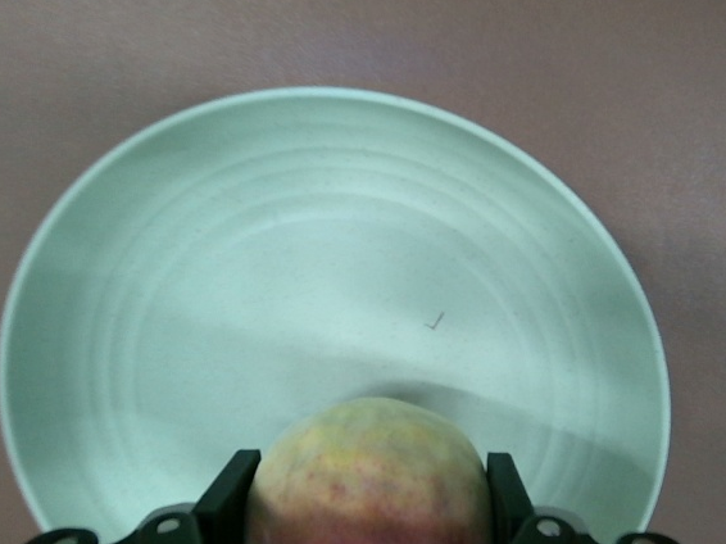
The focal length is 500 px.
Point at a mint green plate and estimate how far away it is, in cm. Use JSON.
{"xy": [282, 254], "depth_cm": 17.4}
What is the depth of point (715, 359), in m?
0.18
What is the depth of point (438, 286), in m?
0.17
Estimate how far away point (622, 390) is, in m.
0.17
